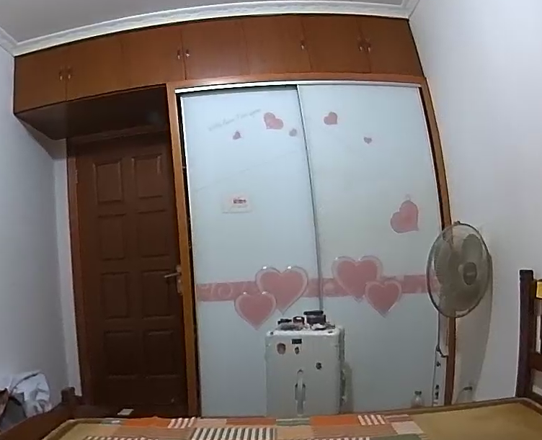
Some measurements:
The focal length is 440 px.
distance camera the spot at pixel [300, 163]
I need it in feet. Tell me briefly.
Approximately 8.2 feet.
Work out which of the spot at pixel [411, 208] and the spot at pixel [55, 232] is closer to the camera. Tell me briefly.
The spot at pixel [411, 208] is nearer the lens.
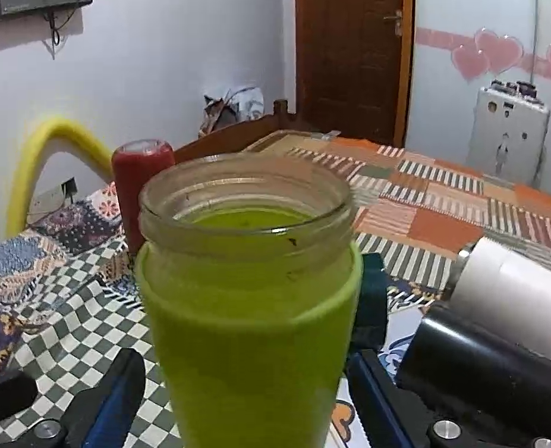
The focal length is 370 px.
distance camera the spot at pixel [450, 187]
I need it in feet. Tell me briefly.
Approximately 3.3 feet.
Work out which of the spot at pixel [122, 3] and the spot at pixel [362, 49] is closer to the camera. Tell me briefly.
The spot at pixel [122, 3] is nearer the lens.
